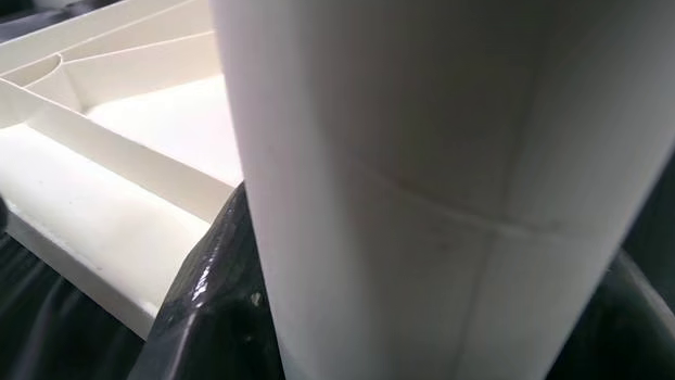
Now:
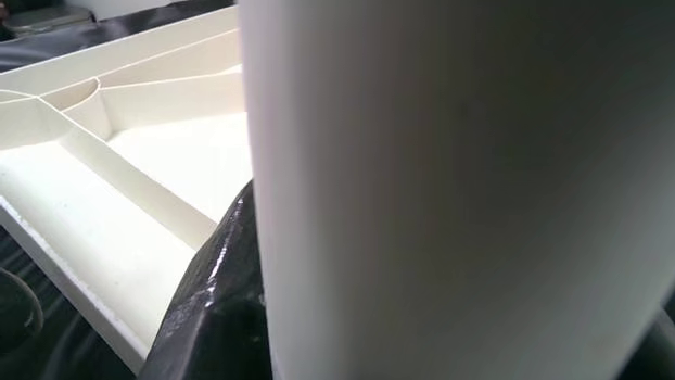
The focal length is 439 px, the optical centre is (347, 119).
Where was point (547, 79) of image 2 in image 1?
out of view
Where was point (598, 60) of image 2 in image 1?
out of view
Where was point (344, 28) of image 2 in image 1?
out of view
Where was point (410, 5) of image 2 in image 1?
out of view
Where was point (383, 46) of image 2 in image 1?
out of view
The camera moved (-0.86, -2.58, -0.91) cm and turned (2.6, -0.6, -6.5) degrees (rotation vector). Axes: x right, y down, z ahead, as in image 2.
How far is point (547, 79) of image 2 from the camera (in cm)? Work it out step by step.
Same point in image 1: out of view, so can't triangulate
Estimated depth ≈ 5.0 cm
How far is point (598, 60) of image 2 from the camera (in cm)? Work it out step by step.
Same point in image 1: out of view, so can't triangulate
Estimated depth ≈ 4.9 cm
